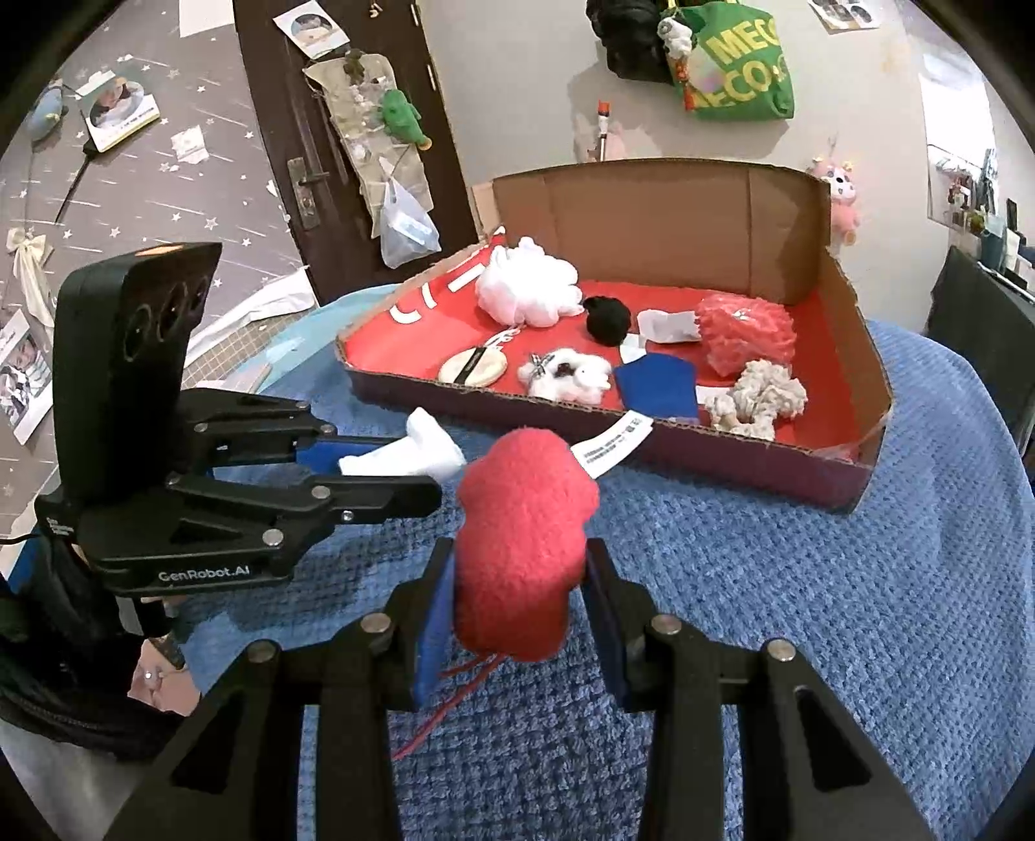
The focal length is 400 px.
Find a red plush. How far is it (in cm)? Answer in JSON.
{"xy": [526, 497], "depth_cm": 10.9}
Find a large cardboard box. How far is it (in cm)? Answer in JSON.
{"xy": [659, 231], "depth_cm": 33.2}
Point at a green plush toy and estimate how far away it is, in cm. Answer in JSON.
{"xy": [400, 118], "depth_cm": 95.4}
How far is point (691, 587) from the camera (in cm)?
15.0
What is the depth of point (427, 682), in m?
0.072
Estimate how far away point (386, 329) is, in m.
0.319
